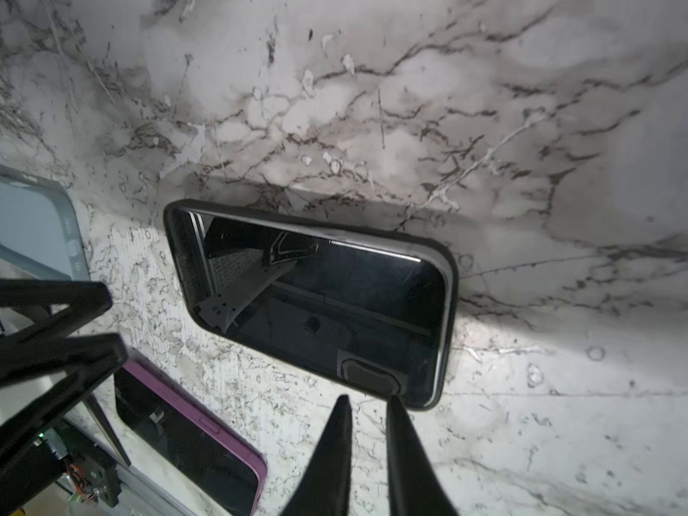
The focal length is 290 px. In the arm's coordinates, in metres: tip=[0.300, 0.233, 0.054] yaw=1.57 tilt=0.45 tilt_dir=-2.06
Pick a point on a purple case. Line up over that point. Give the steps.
Purple case: pixel (192, 442)
Going straight down, the gripper lands at: (398, 351)
Error right in the image ≈ -0.157 m
Error up in the image ≈ -0.112 m
Image right, in the arm's axes = (cos(yaw), sin(yaw)) = (cos(1.57), sin(1.57)) = (0.001, 1.000)
Image up, in the arm's axes = (-sin(yaw), cos(yaw)) = (-1.000, 0.001)
Move = error right · image right + error up · image up = -0.157 · (0.001, 1.000) + (-0.112) · (-1.000, 0.001) = (0.112, -0.157) m
Target = tip + move = (0.300, 0.233) + (0.112, -0.157) = (0.412, 0.076) m
Distance to move = √(0.112² + (-0.157)²) = 0.193 m
Lined up to begin with (within 0.02 m)? 0.193 ≥ 0.02, so no
